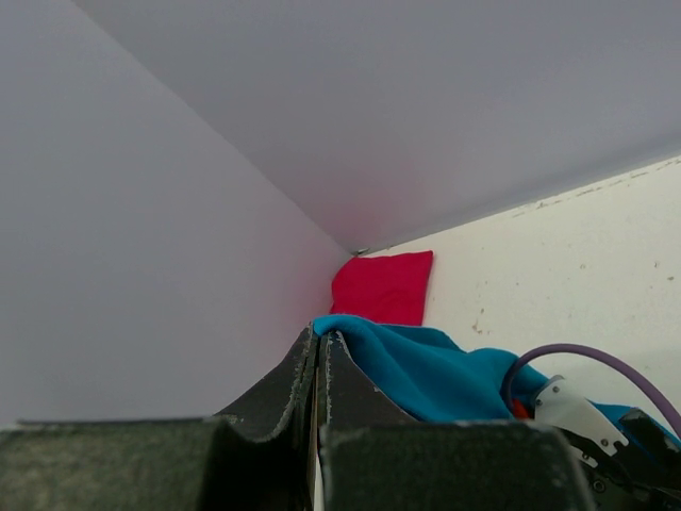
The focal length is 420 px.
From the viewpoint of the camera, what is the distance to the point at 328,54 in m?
0.64

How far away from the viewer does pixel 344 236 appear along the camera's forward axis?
0.98m

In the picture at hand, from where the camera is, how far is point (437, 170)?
0.77m

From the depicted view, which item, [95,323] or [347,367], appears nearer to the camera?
[347,367]

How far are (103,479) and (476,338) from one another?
0.68m

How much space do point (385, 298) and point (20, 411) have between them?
0.57 meters

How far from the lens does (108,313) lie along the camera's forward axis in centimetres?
56.7

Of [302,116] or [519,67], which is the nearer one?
[519,67]

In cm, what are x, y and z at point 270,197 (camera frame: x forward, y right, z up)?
(86.5, -15.9, 12.8)

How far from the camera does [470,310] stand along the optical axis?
2.308 ft

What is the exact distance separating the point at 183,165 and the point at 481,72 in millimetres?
508

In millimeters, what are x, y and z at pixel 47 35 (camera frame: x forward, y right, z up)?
(596, -435, 324)

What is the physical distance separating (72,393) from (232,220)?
0.38 metres

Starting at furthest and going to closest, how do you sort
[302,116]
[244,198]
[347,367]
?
[244,198]
[302,116]
[347,367]

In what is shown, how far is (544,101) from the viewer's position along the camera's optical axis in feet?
2.05

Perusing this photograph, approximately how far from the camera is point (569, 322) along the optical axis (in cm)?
58.5

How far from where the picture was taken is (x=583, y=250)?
632mm

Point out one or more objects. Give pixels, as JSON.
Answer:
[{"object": "teal shirt", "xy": [426, 367]}]
